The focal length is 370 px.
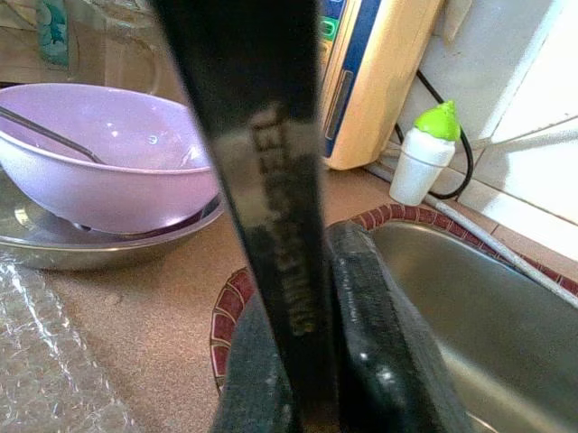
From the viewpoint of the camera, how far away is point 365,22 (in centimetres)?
33.0

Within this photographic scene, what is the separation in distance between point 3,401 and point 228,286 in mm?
113

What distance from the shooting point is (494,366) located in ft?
1.28

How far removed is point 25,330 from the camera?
0.522ft

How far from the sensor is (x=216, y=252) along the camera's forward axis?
24.4 cm

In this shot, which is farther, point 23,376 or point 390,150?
point 390,150

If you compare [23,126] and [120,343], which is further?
[23,126]

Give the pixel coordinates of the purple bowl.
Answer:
(108, 153)

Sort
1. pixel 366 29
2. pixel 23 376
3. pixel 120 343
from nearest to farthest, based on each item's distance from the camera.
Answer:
pixel 23 376, pixel 120 343, pixel 366 29

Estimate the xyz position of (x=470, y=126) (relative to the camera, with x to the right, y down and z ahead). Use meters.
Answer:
(0.224, -0.104, 0.446)

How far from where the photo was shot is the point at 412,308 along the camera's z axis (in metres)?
0.06

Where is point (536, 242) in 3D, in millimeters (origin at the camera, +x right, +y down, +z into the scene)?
(296, 37, 429)

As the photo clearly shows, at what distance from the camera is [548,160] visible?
1.337ft

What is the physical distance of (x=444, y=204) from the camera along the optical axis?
1.374ft

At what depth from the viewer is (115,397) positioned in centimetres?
14.4

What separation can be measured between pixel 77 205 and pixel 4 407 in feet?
0.32

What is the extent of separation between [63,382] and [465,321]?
15.32 inches

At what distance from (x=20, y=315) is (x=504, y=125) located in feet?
1.58
